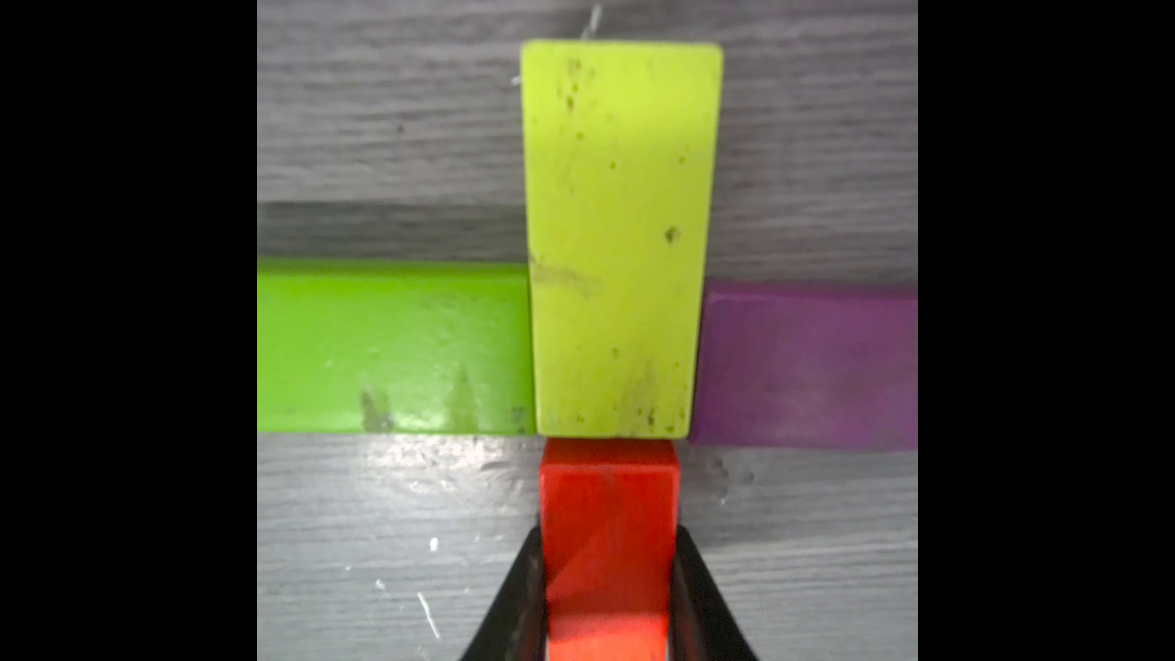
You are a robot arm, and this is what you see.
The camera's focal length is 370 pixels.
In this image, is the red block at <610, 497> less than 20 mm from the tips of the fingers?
No.

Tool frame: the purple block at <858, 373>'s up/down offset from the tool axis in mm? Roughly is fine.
52 up

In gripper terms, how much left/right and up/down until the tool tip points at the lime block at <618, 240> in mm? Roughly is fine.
0 to the right; 74 up

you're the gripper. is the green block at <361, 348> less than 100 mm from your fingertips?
Yes.

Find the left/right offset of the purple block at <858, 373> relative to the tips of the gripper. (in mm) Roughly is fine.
43 to the right

